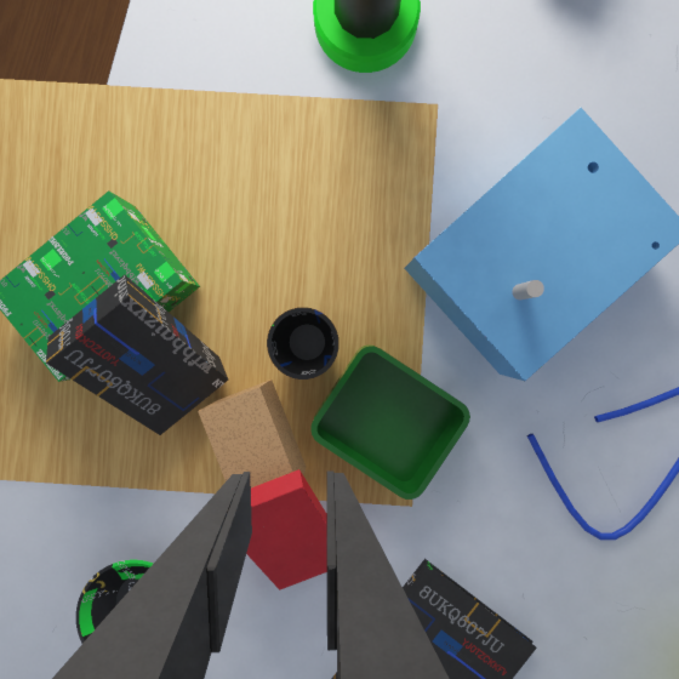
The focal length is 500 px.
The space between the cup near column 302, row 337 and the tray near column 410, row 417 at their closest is 1.4 cm.
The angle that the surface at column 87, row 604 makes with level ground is 51°.
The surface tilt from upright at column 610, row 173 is 90°.
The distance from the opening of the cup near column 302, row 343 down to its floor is 4.4 cm.
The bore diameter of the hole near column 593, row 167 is 0.8 cm.
